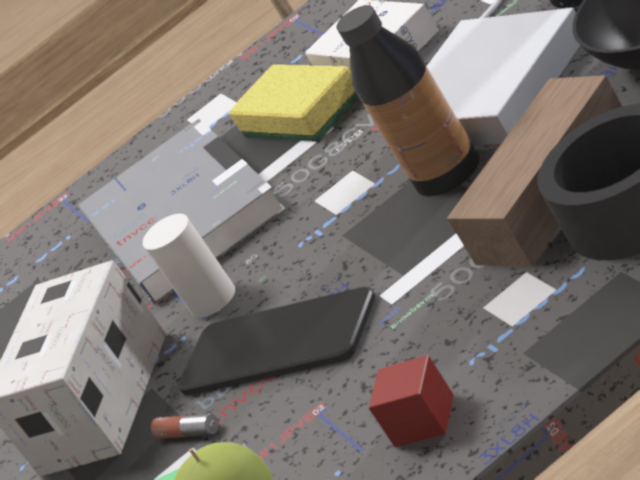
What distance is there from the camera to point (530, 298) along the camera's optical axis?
137.5 centimetres

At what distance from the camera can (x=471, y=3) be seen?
174.0cm

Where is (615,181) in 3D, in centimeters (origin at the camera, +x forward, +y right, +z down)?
(142.3, 19.8, -3.9)

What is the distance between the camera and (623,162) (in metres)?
1.417

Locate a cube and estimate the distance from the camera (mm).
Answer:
[411,401], 1296 mm

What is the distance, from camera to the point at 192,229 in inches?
60.72

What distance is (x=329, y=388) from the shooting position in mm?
1411

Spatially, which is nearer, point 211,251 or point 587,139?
point 587,139

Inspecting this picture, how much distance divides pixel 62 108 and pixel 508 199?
3.956 feet

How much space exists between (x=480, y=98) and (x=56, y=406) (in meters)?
0.380

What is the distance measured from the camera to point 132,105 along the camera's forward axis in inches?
144.65

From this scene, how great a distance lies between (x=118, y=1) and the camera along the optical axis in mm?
2670

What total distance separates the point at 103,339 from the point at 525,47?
38.0 centimetres

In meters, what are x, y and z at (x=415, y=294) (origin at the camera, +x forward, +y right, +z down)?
(1.447, 0.065, 0.037)

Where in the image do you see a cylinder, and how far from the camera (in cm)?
(189,265), 154.0 cm

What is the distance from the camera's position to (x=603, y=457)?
2.325 m

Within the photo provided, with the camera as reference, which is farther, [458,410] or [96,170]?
[96,170]

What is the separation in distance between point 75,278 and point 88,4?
266.3 centimetres

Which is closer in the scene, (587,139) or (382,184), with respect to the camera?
(587,139)
